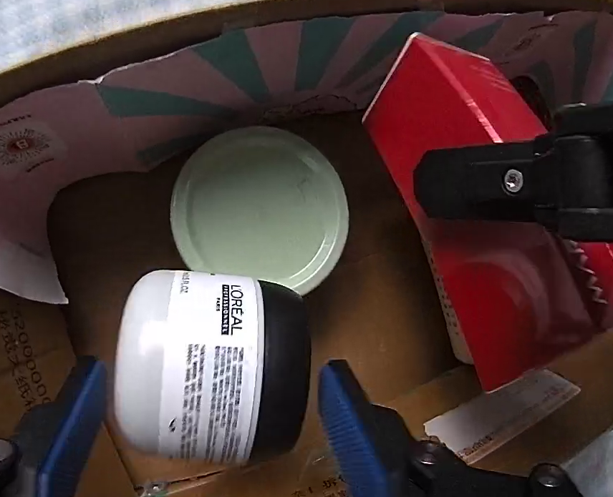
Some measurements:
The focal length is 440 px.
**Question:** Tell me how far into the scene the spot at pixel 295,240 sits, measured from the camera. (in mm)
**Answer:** 165 mm.

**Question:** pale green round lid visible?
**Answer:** Yes.

